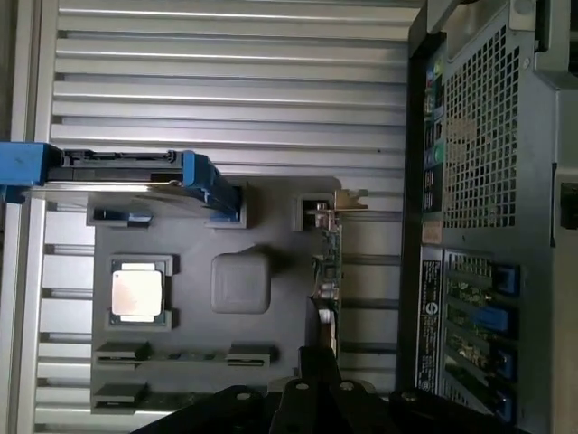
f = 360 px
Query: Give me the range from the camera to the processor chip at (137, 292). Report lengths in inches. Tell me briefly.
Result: Somewhere near 11.7 inches.
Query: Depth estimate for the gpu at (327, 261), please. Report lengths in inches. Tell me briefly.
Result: 10.0 inches from the camera.
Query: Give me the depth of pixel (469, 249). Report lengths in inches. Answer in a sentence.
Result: I'd estimate 8.7 inches.
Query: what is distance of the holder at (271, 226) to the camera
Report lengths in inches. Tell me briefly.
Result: 12.5 inches, roughly.
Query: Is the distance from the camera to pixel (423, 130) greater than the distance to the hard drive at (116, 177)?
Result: Yep.
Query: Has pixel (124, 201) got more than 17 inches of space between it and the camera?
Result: Nope.
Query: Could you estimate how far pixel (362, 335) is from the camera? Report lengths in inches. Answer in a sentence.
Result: The depth is 12.6 inches.
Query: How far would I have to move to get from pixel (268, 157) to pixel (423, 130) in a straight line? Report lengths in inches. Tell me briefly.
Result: Around 5.4 inches, point to point.
